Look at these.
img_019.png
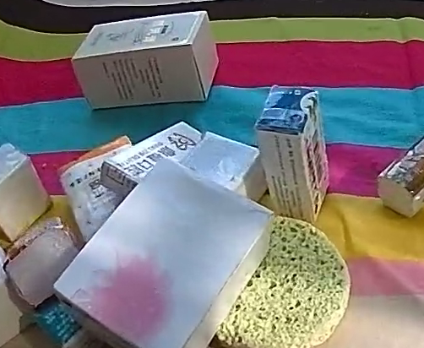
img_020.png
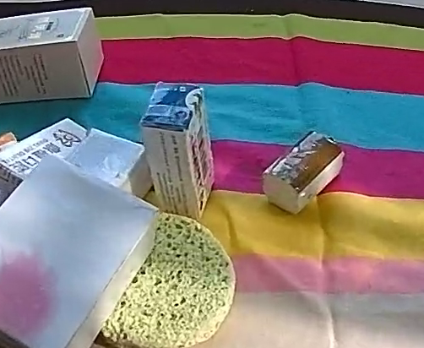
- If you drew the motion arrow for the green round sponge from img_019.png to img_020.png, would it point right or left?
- left
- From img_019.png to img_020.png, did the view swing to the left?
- no
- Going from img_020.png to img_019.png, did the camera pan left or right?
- left
